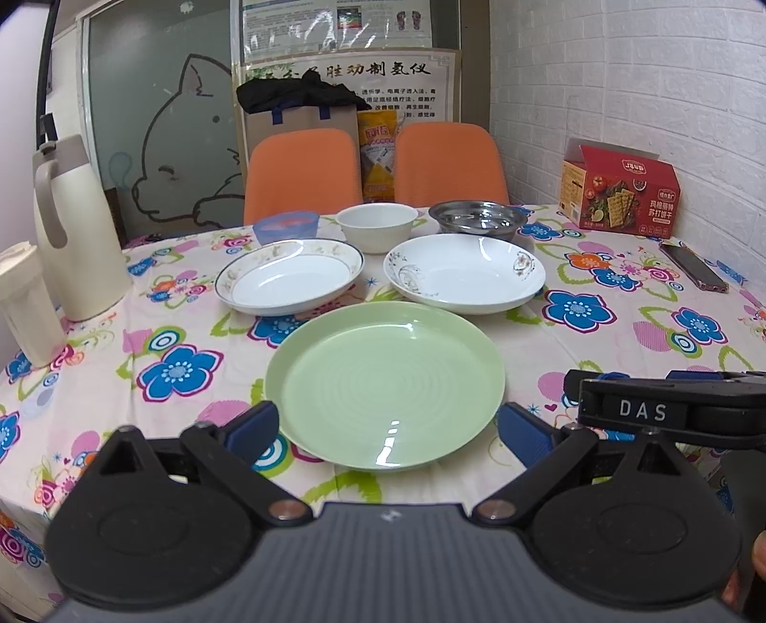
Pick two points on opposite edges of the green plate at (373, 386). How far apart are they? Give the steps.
True size ≈ 17.9 cm
Opposite edges: (264, 391), (505, 380)
Size in pixels = √((505 − 264)² + (391 − 380)²) = 241 px
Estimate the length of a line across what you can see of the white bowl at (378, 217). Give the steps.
True size ≈ 9.2 cm
Opposite edges: (342, 230), (412, 226)
Size in pixels = √((412 − 342)² + (230 − 226)²) = 70 px
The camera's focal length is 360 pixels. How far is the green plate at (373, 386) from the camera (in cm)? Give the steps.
Depth = focal length × true size / size in pixels = 360 × 17.9 / 241 = 26.7 cm
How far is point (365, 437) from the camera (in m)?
0.231
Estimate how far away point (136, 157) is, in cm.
123.5
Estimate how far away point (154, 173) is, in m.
1.304
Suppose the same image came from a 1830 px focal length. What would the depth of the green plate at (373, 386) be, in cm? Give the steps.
Depth = focal length × true size / size in pixels = 1830 × 17.9 / 241 = 135.9 cm
